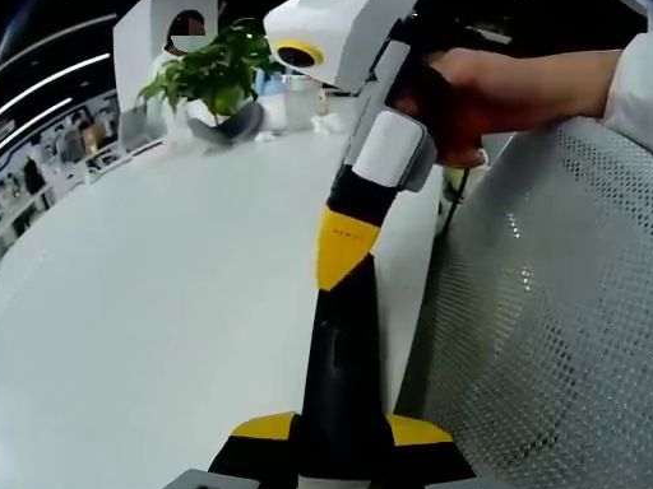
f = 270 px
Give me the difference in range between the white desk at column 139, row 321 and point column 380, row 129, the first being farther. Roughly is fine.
45 mm.
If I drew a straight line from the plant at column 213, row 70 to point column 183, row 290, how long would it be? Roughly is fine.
549 mm.
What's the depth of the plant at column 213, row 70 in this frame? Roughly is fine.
487 mm.
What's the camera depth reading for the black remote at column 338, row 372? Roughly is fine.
119 mm.
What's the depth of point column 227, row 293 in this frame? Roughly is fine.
191 mm.
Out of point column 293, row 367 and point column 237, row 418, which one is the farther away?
Point column 293, row 367.
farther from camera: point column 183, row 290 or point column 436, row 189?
Point column 436, row 189.
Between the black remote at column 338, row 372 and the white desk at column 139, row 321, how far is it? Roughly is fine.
165 mm.
